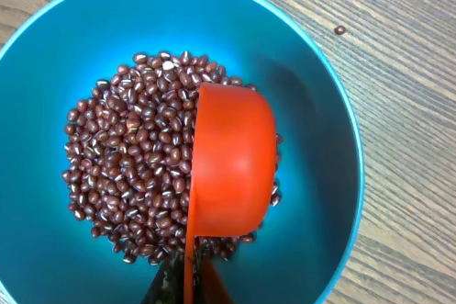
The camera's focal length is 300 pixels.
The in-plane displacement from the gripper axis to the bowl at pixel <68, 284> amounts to 0.067m left and 0.050m down.
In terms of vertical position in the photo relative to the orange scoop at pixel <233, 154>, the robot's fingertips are further down.
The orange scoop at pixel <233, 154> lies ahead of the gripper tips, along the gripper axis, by 0.018m.
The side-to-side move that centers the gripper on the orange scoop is 0.012m right.
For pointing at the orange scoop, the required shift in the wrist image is up.
